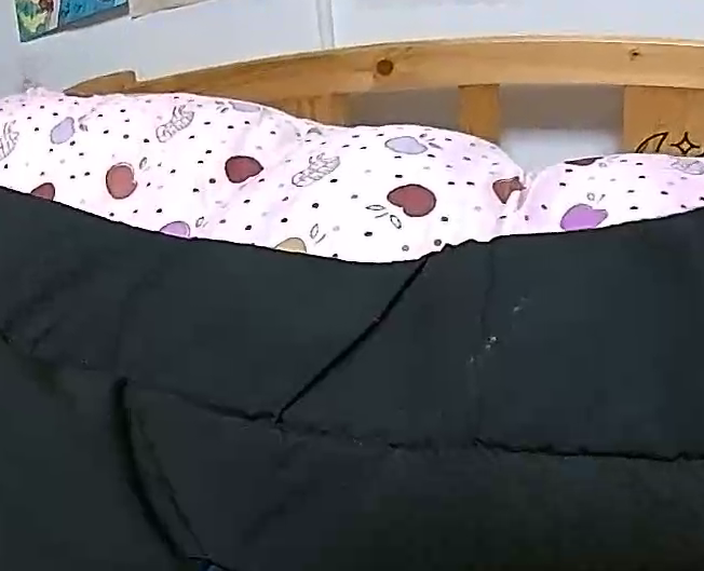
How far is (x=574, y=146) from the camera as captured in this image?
0.754 meters

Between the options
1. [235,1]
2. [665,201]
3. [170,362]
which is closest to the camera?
[170,362]

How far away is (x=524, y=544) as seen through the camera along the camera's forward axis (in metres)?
0.112

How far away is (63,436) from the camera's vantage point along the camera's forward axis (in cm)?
15.6

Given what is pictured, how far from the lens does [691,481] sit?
0.367 ft

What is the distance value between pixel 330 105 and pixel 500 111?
0.204 metres

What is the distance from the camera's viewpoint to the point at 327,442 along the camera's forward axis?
0.464 ft

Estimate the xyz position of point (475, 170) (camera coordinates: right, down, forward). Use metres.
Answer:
(0.053, -0.052, 0.291)

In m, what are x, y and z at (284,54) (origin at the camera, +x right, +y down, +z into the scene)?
(-0.095, -0.289, 0.807)

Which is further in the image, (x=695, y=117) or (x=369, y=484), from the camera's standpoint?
(x=695, y=117)

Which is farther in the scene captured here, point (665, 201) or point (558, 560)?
point (665, 201)

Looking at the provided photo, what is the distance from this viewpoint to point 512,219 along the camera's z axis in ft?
0.841

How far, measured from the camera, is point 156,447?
15.1 cm

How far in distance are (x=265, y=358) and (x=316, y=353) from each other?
0.013 m

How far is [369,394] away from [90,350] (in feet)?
0.274

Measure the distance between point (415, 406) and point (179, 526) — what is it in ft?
0.191

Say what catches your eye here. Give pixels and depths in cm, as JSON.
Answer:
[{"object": "wooden headboard", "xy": [565, 71], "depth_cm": 68.6}]

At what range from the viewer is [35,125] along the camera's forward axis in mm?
345
